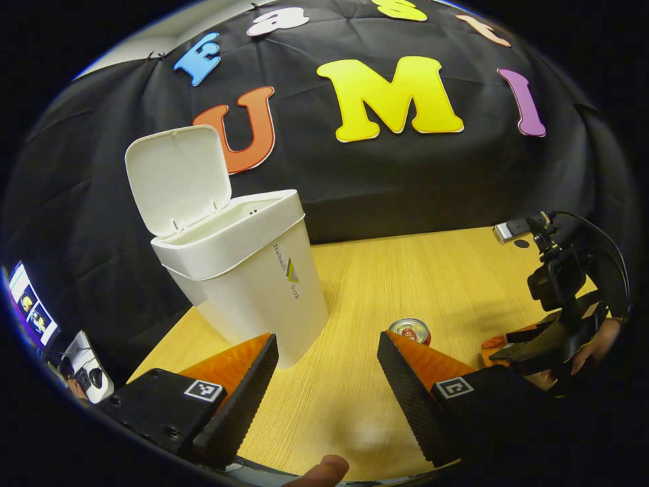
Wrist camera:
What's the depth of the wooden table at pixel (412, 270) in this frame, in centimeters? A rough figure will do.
The wooden table at pixel (412, 270) is at a depth of 49 cm.

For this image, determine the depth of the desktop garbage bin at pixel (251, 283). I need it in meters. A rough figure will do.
The desktop garbage bin at pixel (251, 283) lies at roughly 0.24 m from the camera.

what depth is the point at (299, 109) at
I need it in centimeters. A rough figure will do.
From where the picture was taken, the point at (299, 109) is about 47 cm away.

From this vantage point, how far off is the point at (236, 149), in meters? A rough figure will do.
The point at (236, 149) sits 0.54 m from the camera.

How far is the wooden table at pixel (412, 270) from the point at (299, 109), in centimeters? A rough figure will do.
The real-world distance between the wooden table at pixel (412, 270) and the point at (299, 109) is approximately 56 cm.

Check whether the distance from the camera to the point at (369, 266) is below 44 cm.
no

